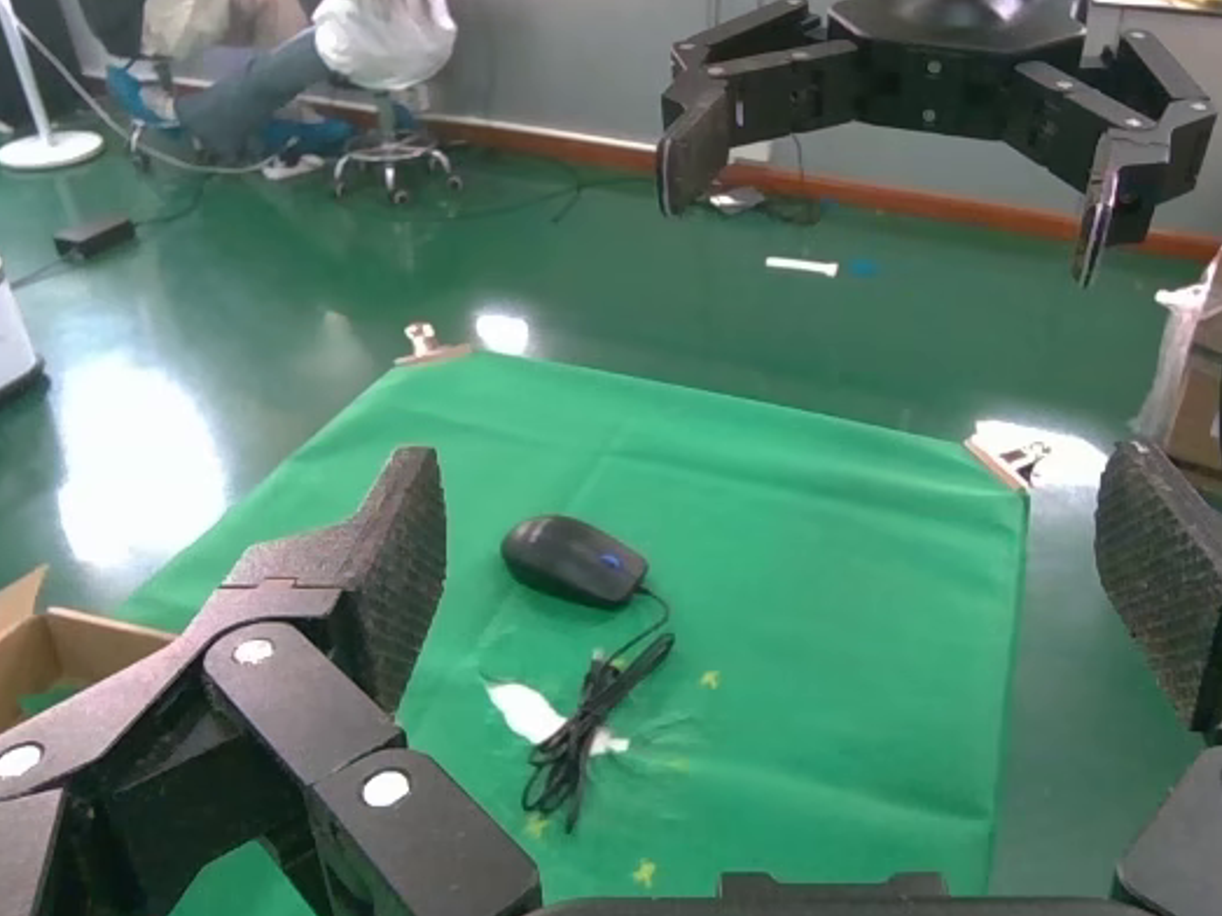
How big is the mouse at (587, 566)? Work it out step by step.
Actual size ≈ 9.6 cm
Opposite edges: (508, 535), (638, 587)
Size in the image = √((638 − 508)² + (587 − 535)²) = 140 px
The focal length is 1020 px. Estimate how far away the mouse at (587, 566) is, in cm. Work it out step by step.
Distance from the camera = focal length × actual size / size in the image = 1020 × 9.6 / 140 = 69.9 cm
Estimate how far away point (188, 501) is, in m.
1.961
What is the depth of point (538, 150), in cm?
341.5
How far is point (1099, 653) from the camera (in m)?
1.463
